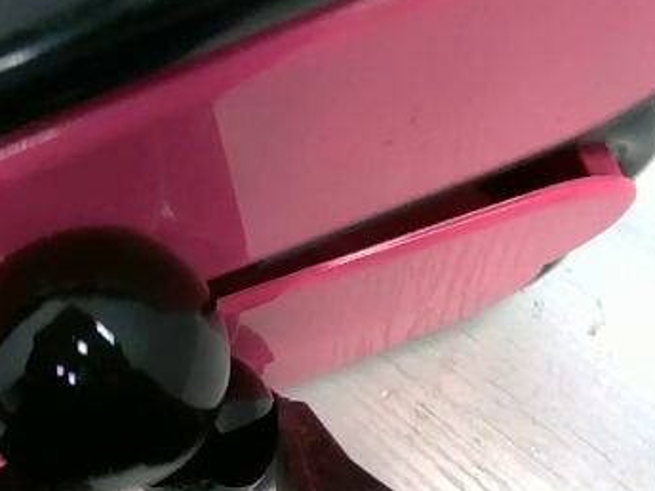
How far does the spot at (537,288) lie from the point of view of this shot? 24.0 centimetres
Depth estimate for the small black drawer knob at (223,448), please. 12.9 centimetres
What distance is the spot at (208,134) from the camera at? 7.8 centimetres
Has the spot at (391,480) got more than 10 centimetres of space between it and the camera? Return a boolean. true
